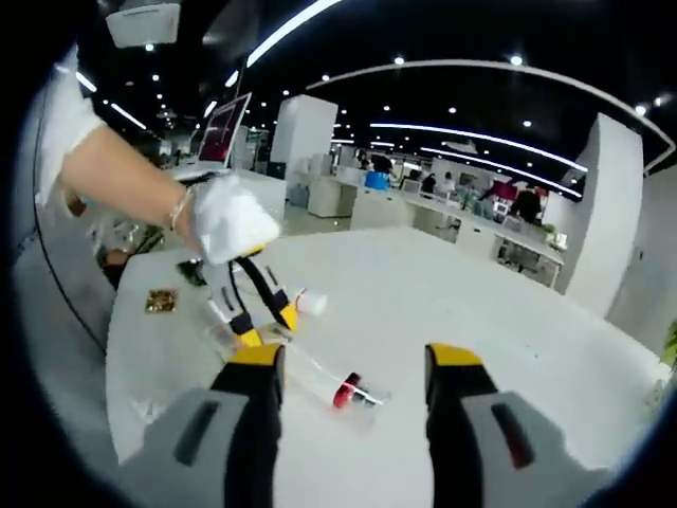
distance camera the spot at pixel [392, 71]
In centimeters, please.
262.9
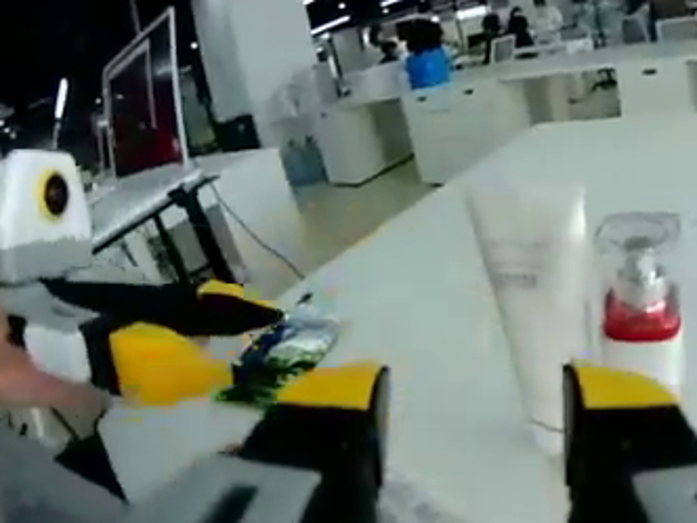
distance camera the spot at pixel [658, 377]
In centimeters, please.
15.6
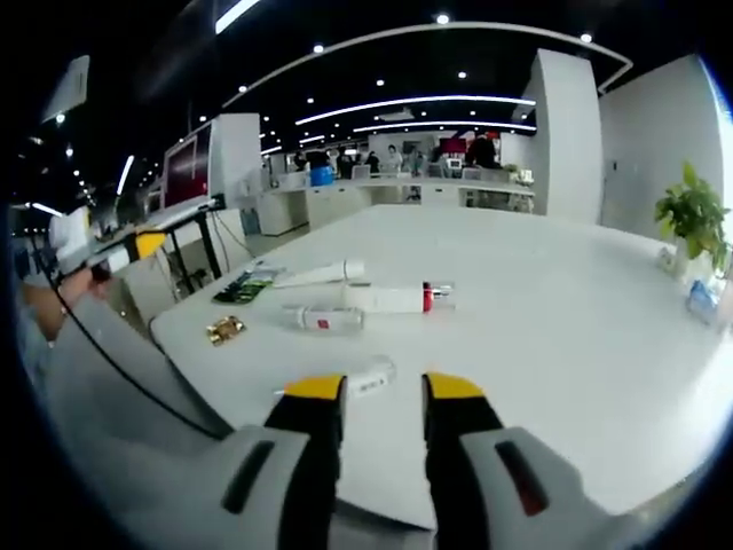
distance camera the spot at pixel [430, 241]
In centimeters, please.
64.6
